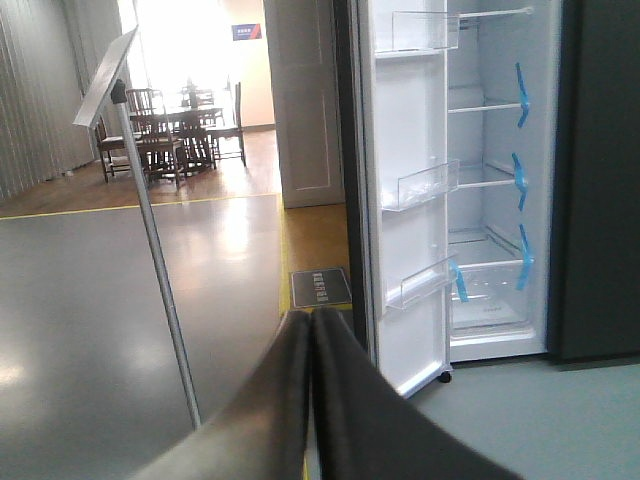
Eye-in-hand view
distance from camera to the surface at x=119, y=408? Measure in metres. 1.7 meters
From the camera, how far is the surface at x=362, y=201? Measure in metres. 1.2 meters
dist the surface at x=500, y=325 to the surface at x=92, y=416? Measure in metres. 1.4 meters
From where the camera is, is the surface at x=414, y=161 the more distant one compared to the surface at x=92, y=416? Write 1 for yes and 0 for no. 0
